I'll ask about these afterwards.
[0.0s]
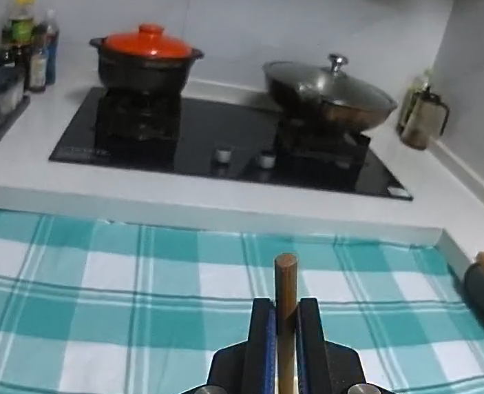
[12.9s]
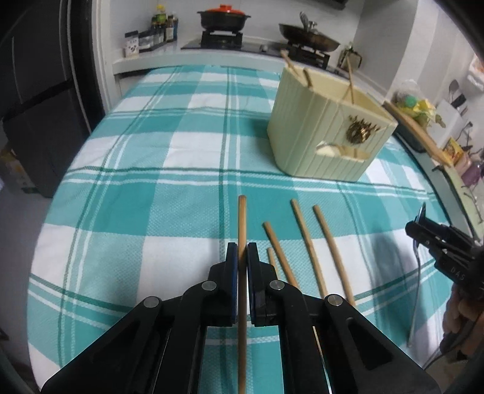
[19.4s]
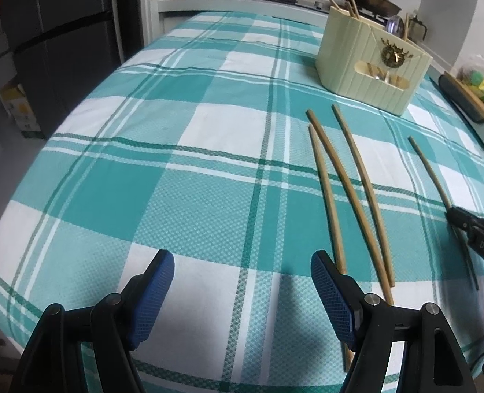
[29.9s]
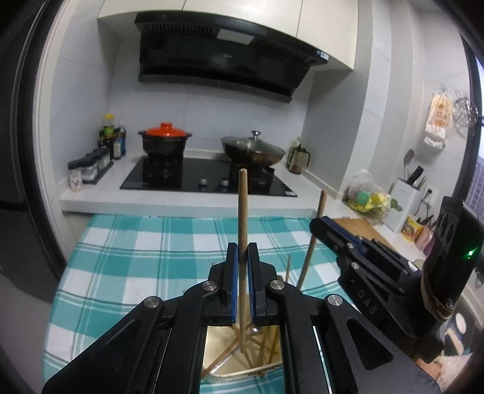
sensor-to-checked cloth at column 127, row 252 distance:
43.0cm
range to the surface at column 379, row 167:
79.3cm
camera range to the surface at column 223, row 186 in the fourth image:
77.8cm
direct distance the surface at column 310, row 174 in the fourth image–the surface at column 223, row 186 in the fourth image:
61.3cm
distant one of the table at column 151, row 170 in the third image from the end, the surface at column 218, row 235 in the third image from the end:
the table at column 151, row 170 in the third image from the end
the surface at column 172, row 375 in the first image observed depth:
47.4cm
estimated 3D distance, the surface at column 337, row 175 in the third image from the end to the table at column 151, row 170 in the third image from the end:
26.4cm
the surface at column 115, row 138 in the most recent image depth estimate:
79.9cm
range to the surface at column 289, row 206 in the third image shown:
17.3cm
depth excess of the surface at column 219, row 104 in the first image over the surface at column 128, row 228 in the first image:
44.9cm
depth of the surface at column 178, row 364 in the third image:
10.1cm
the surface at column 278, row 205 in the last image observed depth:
72.4cm
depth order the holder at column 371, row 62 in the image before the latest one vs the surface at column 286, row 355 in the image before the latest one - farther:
the holder at column 371, row 62 in the image before the latest one
